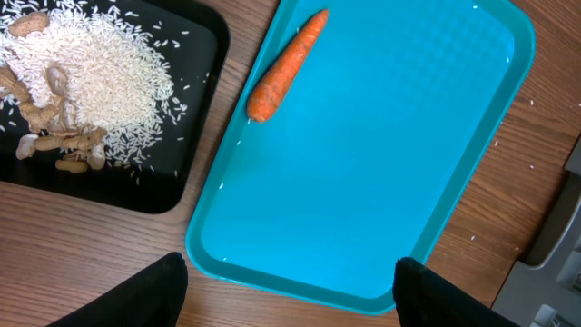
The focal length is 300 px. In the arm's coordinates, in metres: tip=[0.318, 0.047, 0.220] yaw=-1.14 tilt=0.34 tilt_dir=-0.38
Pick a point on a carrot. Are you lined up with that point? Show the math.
Carrot: pixel (267, 96)
Going straight down, the gripper lands at: (236, 148)
Error right in the picture ≈ 0.028 m
Error up in the picture ≈ 0.053 m
Picture right, in the arm's axes = (cos(yaw), sin(yaw)) = (cos(-1.14), sin(-1.14)) = (0.418, -0.909)
Picture up, in the arm's axes = (-sin(yaw), cos(yaw)) = (0.909, 0.418)
Move = error right × picture right + error up × picture up = 0.028 × (0.418, -0.909) + 0.053 × (0.909, 0.418) = (0.060, -0.003) m
Target = tip + move = (0.318, 0.047) + (0.060, -0.003) = (0.378, 0.044) m
Distance to move = √(0.060² + (-0.003)²) = 0.060 m
Lined up (within 0.02 m)? 0.060 ≥ 0.02, so no
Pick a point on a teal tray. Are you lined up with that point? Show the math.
Teal tray: pixel (338, 180)
Going straight down, the gripper lands at: (236, 148)
Error right in the picture ≈ 0.116 m
Error up in the picture ≈ -0.041 m
Picture right, in the arm's axes = (cos(yaw), sin(yaw)) = (cos(-1.14), sin(-1.14)) = (0.418, -0.909)
Picture up, in the arm's axes = (-sin(yaw), cos(yaw)) = (0.909, 0.418)
Move = error right × picture right + error up × picture up = 0.116 × (0.418, -0.909) + (-0.041) × (0.909, 0.418) = (0.011, -0.123) m
Target = tip + move = (0.318, 0.047) + (0.011, -0.123) = (0.329, -0.076) m
Distance to move = √(0.011² + (-0.123)²) = 0.123 m
Lined up (within 0.02 m)? 0.123 ≥ 0.02, so no
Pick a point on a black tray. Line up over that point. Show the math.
Black tray: pixel (105, 186)
Going straight down, the gripper lands at: (236, 148)
Error right in the picture ≈ -0.126 m
Error up in the picture ≈ -0.032 m
Picture right, in the arm's axes = (cos(yaw), sin(yaw)) = (cos(-1.14), sin(-1.14)) = (0.418, -0.909)
Picture up, in the arm's axes = (-sin(yaw), cos(yaw)) = (0.909, 0.418)
Move = error right × picture right + error up × picture up = -0.126 × (0.418, -0.909) + (-0.032) × (0.909, 0.418) = (-0.082, 0.101) m
Target = tip + move = (0.318, 0.047) + (-0.082, 0.101) = (0.236, 0.148) m
Distance to move = √((-0.082)² + 0.101²) = 0.130 m
Lined up to begin with (within 0.02 m)? 0.130 ≥ 0.02, so no
